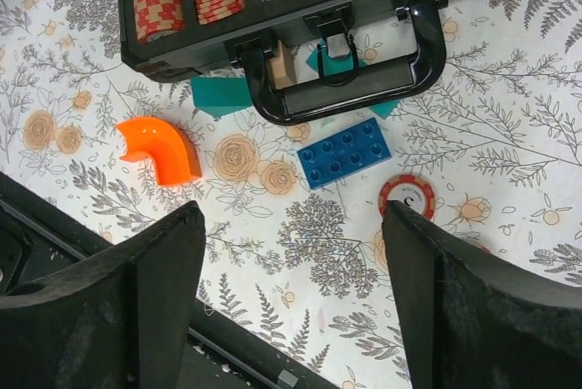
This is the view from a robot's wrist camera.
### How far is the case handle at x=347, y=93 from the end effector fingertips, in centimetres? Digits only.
16

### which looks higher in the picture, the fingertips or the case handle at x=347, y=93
the case handle at x=347, y=93

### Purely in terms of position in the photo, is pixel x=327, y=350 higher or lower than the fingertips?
lower

